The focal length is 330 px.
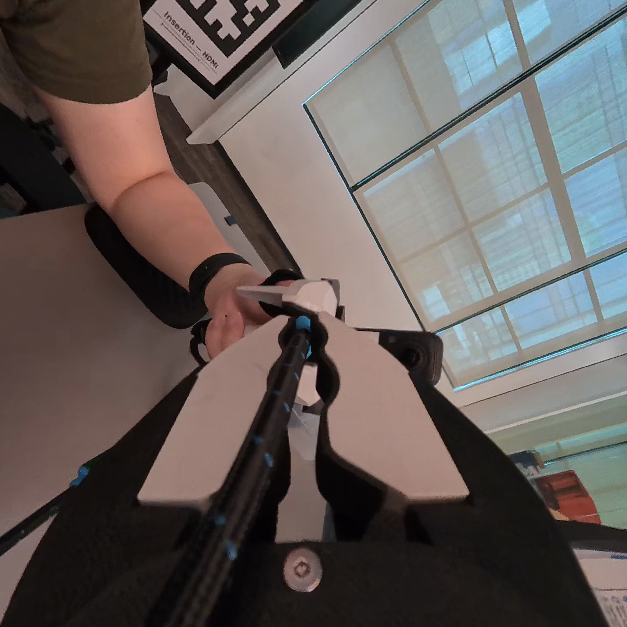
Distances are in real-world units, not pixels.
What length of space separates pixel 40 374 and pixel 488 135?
3.067 metres

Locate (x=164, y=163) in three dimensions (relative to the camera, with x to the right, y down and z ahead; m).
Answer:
(-0.174, -0.172, 0.400)

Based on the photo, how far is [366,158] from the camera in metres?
2.738

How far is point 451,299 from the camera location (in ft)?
10.245

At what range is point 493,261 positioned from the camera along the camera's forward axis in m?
2.937

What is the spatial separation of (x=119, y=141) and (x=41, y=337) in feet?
0.688

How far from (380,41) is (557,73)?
3.936ft

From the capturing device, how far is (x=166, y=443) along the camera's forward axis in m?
0.072

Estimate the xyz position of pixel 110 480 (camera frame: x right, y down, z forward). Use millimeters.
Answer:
(-41, 34, 64)

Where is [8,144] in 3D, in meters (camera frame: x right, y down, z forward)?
(-0.429, -0.234, 0.479)

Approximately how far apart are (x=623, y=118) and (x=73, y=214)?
133.18 inches

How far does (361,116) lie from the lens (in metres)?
2.629

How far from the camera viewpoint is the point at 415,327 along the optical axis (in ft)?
10.557

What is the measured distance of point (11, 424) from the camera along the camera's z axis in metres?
0.248

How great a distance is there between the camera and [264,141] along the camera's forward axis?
272.2cm

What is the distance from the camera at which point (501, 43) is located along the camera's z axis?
2.369 m
